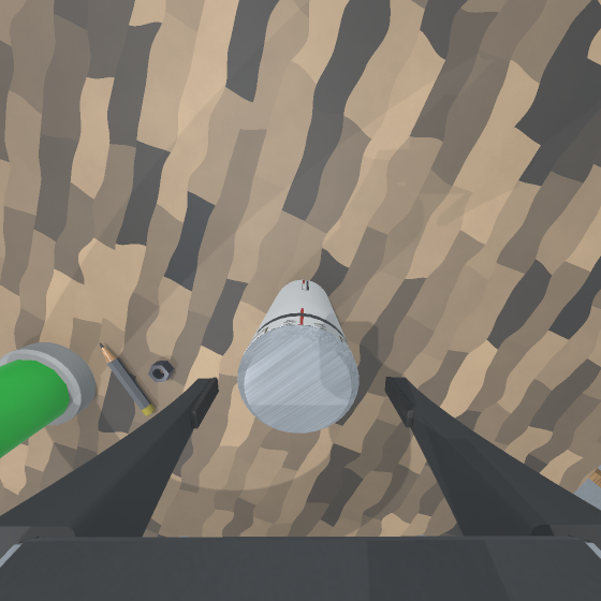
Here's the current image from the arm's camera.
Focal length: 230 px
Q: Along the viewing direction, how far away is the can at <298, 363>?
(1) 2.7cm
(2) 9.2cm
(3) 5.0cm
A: 2
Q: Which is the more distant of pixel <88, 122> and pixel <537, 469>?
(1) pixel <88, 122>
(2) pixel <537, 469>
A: 2
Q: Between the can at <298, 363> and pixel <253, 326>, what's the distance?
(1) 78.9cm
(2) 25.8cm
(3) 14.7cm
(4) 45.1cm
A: 3
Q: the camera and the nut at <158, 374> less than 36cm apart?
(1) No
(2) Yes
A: 2
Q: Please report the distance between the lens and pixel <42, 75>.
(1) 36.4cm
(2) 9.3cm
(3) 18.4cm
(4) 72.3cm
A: 3
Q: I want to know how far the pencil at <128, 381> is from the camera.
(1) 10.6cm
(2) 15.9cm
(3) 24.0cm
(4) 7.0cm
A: 3
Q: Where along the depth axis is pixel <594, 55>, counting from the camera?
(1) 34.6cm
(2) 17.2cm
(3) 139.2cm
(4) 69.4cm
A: 2
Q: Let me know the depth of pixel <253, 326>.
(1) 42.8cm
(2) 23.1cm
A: 2
